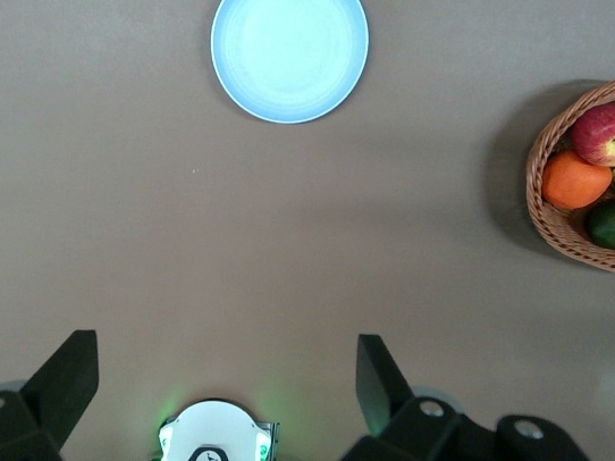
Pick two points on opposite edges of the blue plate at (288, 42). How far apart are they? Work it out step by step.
Real span ≈ 19.9 cm
Edges: (211, 41), (369, 41)
Apparent span = 369 − 211 = 158 px
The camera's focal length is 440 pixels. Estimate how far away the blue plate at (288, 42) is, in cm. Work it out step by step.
Depth = focal length × real span / apparent span = 440 × 19.9 / 158 = 55.4 cm
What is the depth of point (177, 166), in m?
0.62
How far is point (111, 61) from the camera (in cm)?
58.8
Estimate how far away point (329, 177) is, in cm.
62.4
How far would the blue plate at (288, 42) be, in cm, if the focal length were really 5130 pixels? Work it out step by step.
Depth = focal length × real span / apparent span = 5130 × 19.9 / 158 = 646.1 cm
